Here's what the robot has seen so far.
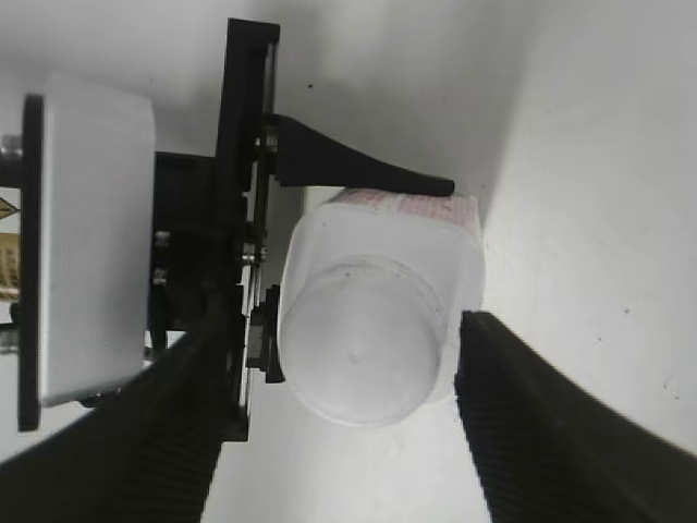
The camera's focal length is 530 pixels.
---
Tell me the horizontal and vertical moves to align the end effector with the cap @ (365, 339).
right 0.2 inches and up 0.2 inches
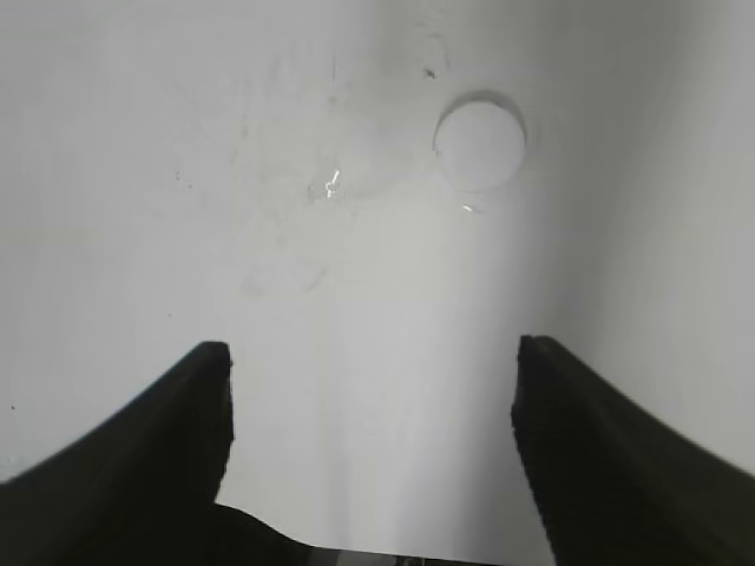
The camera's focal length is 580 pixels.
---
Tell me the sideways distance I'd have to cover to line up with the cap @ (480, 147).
right 1.9 inches
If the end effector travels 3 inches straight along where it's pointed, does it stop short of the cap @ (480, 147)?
yes
